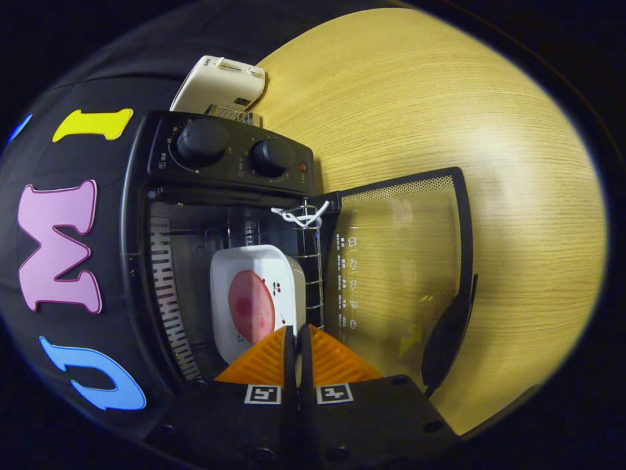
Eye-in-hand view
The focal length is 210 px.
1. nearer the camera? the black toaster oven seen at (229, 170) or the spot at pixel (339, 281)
the black toaster oven seen at (229, 170)
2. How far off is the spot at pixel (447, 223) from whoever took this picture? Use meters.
0.130m
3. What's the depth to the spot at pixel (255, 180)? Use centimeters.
14.6cm
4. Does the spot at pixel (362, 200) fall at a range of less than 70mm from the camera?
no
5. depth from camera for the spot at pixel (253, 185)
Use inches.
5.7in
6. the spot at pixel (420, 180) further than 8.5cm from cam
yes
